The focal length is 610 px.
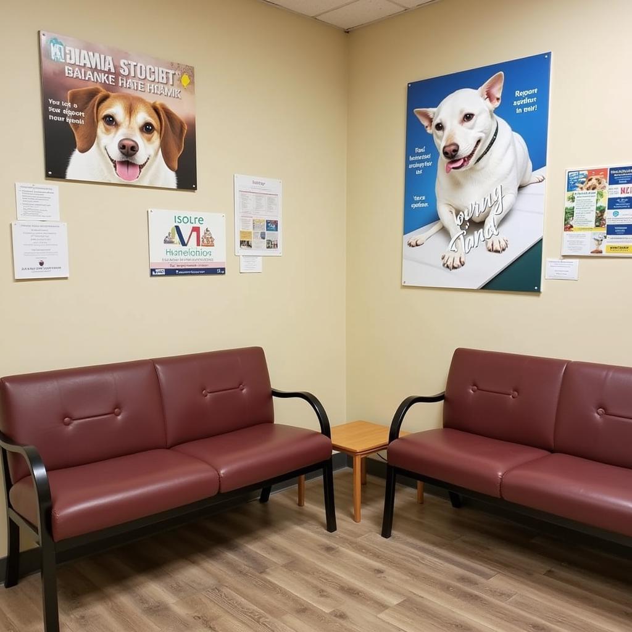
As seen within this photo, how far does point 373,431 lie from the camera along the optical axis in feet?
12.4

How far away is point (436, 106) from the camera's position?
11.7ft

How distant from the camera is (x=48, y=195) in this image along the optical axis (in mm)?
2770

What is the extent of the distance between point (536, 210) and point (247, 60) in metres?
1.81

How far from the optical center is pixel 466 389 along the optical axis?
3.31 metres

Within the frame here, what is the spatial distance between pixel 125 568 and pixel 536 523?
186cm

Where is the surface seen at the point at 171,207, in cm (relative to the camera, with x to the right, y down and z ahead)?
(-76, -58, 321)

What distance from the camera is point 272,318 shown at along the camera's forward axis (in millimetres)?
3730

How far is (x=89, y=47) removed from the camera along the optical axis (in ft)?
9.32

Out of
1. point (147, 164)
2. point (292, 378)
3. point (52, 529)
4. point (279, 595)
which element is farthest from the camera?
point (292, 378)

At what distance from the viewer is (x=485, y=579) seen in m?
2.70

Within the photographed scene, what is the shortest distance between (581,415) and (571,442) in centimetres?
14

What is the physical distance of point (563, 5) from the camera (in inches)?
118

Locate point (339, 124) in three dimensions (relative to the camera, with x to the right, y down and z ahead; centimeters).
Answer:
(15, -126, 402)

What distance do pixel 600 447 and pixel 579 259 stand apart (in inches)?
36.2

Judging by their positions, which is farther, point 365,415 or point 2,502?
point 365,415

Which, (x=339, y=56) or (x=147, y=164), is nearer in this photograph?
(x=147, y=164)

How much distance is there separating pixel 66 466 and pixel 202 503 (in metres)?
0.61

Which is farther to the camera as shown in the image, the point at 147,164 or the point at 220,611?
the point at 147,164

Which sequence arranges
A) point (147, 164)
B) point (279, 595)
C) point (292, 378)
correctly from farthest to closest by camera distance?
point (292, 378) → point (147, 164) → point (279, 595)

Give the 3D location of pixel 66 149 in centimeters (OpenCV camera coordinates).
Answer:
(-115, -77, 281)

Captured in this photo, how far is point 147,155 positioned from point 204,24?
2.65 ft

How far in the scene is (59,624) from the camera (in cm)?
234
